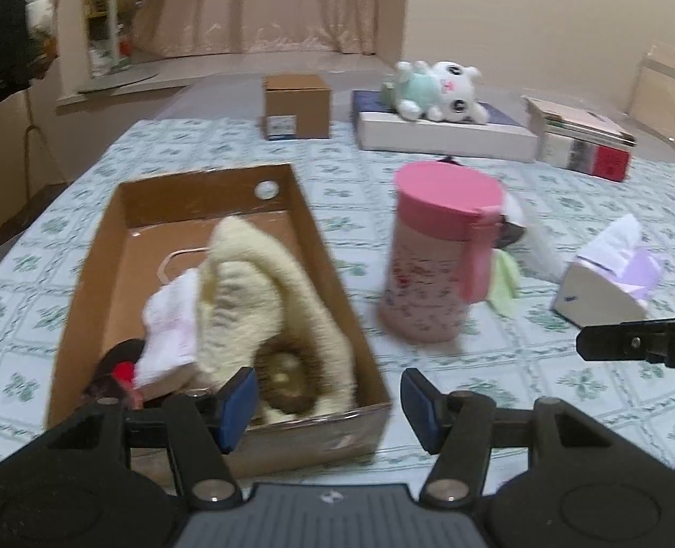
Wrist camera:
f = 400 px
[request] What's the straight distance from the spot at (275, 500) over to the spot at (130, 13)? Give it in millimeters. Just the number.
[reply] 2490
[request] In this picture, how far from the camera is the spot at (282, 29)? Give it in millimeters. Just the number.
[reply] 1931
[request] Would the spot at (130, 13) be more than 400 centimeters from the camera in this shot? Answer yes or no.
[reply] No.
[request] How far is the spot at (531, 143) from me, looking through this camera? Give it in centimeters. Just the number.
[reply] 70.6
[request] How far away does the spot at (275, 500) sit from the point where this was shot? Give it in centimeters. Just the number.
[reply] 5.7
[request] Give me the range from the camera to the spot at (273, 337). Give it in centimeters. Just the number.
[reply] 26.3
